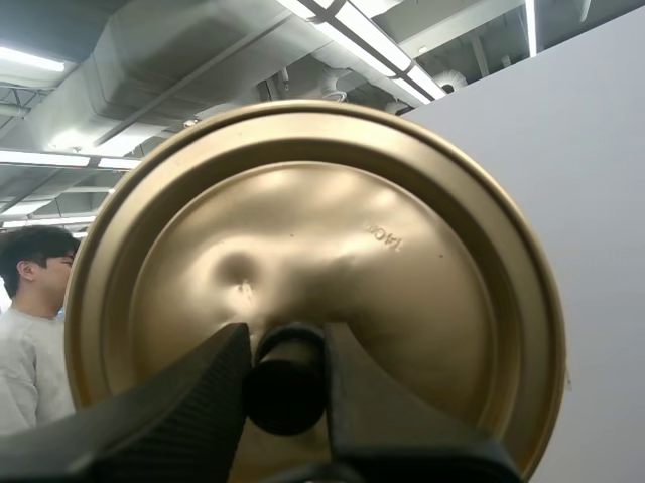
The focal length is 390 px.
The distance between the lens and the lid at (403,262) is 15 cm.
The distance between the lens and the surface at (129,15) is 262 cm.
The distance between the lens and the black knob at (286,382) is 11 cm.
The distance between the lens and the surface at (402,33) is 330 cm.
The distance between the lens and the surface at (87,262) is 15 cm.
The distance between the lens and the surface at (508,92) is 55 cm.
